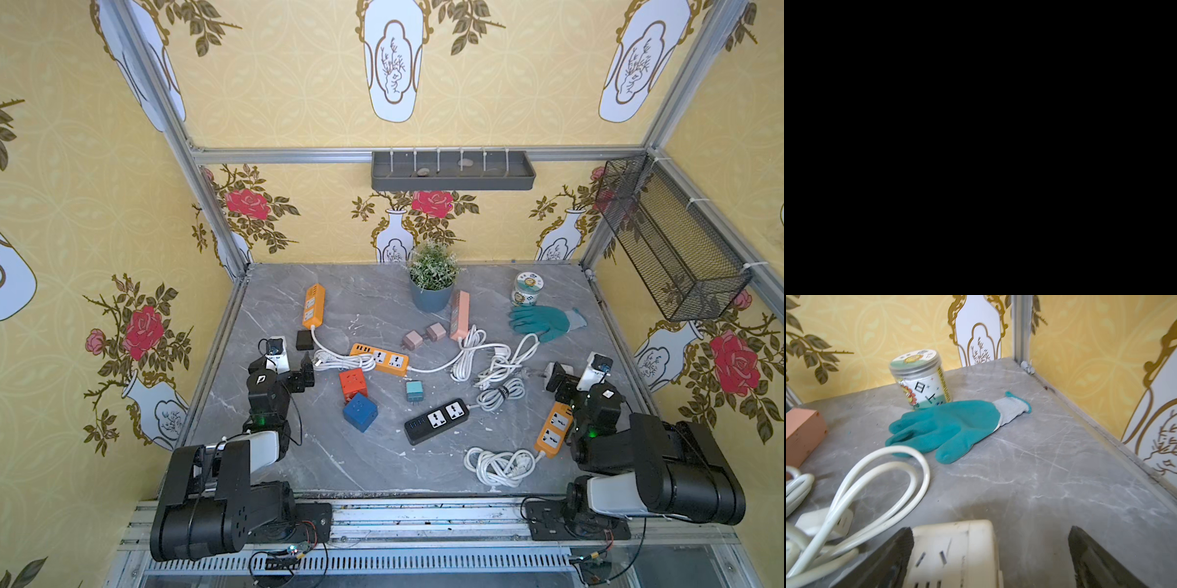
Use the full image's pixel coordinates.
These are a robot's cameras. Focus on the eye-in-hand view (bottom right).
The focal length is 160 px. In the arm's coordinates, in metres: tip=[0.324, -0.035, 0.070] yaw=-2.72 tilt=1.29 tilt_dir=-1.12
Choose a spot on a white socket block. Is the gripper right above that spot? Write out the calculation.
White socket block: at (953, 550)
Going straight down, the gripper lands at: (989, 543)
Error right in the image ≈ -0.021 m
Error up in the image ≈ -0.004 m
Image right, in the arm's axes = (cos(yaw), sin(yaw)) = (cos(-2.72), sin(-2.72)) = (-0.912, -0.409)
Image up, in the arm's axes = (-sin(yaw), cos(yaw)) = (0.409, -0.912)
Move = error right × image right + error up × image up = -0.021 × (-0.912, -0.409) + (-0.004) × (0.409, -0.912) = (0.018, 0.012) m
New position = tip + move = (0.324, -0.035) + (0.018, 0.012) = (0.342, -0.023) m
Length of the move = √(0.018² + 0.012²) = 0.022 m
Lined up (within 0.02 m)? 0.022 ≥ 0.02, so no
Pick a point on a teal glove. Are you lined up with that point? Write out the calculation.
Teal glove: at (951, 427)
Going straight down, the gripper lands at: (989, 543)
Error right in the image ≈ -0.060 m
Error up in the image ≈ 0.162 m
Image right, in the arm's axes = (cos(yaw), sin(yaw)) = (cos(-2.72), sin(-2.72)) = (-0.912, -0.409)
Image up, in the arm's axes = (-sin(yaw), cos(yaw)) = (0.409, -0.912)
Move = error right × image right + error up × image up = -0.060 × (-0.912, -0.409) + 0.162 × (0.409, -0.912) = (0.121, -0.123) m
New position = tip + move = (0.324, -0.035) + (0.121, -0.123) = (0.445, -0.158) m
Length of the move = √(0.121² + (-0.123)²) = 0.173 m
Lined up (within 0.02 m)? 0.173 ≥ 0.02, so no
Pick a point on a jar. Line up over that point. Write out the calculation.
Jar: at (920, 378)
Going straight down, the gripper lands at: (989, 543)
Error right in the image ≈ -0.107 m
Error up in the image ≈ 0.222 m
Image right, in the arm's axes = (cos(yaw), sin(yaw)) = (cos(-2.72), sin(-2.72)) = (-0.912, -0.409)
Image up, in the arm's axes = (-sin(yaw), cos(yaw)) = (0.409, -0.912)
Move = error right × image right + error up × image up = -0.107 × (-0.912, -0.409) + 0.222 × (0.409, -0.912) = (0.188, -0.159) m
New position = tip + move = (0.324, -0.035) + (0.188, -0.159) = (0.512, -0.194) m
Length of the move = √(0.188² + (-0.159)²) = 0.246 m
Already lined up (within 0.02 m)? 0.246 ≥ 0.02, so no
